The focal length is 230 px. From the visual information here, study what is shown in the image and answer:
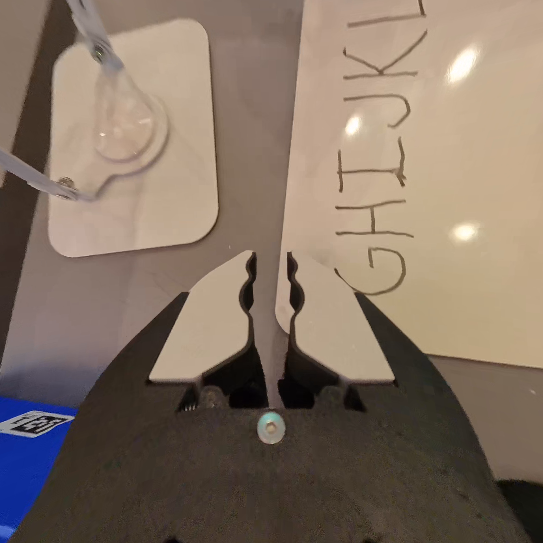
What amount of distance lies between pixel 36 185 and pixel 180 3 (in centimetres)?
23.2

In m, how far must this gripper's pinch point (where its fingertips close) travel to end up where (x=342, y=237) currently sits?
0.072

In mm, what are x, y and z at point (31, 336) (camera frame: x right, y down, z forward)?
(-224, 61, 212)

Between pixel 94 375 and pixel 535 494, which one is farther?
pixel 94 375

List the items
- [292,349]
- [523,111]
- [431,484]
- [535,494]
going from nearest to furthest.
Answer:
[431,484] < [292,349] < [535,494] < [523,111]

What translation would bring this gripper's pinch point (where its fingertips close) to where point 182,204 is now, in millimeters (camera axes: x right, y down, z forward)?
(-80, -49, 61)

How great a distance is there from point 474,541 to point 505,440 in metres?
0.186

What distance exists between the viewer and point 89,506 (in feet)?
0.128

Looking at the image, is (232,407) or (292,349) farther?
(232,407)

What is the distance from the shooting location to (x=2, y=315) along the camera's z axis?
0.717 ft

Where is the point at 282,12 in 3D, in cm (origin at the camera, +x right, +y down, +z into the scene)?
(1.1, -24.4, 21.5)

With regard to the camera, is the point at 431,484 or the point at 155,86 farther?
the point at 155,86

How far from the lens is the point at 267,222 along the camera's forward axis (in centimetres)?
19.4

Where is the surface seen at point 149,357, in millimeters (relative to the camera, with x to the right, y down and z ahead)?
(-36, 26, 68)

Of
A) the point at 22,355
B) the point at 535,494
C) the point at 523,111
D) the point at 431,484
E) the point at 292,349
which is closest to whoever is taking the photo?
the point at 431,484

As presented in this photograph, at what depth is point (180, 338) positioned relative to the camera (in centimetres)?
7.4

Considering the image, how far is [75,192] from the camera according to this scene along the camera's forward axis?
7.80 inches

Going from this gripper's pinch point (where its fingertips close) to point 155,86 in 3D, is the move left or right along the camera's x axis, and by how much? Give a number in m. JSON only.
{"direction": "left", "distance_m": 0.113}

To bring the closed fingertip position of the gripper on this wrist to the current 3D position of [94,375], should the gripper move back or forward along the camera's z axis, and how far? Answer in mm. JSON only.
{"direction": "forward", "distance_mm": 57}

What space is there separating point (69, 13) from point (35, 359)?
367 millimetres

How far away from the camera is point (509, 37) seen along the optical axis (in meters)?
0.182

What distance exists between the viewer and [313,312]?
83 mm

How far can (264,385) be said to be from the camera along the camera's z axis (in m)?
0.179

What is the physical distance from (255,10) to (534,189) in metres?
0.287

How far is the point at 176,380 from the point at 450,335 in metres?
0.187

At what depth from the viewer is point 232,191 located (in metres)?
0.202

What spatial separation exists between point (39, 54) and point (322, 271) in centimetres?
39.3
